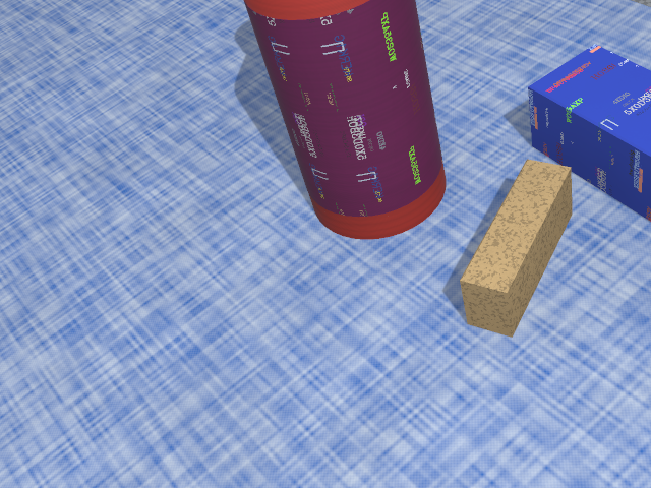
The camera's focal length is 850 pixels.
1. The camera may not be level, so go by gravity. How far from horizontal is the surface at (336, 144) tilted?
90 degrees
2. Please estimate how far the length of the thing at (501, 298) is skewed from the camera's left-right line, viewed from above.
60 degrees
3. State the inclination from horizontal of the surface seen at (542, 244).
90 degrees
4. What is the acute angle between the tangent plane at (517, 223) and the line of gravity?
90 degrees
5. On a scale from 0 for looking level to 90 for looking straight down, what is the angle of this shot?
45 degrees
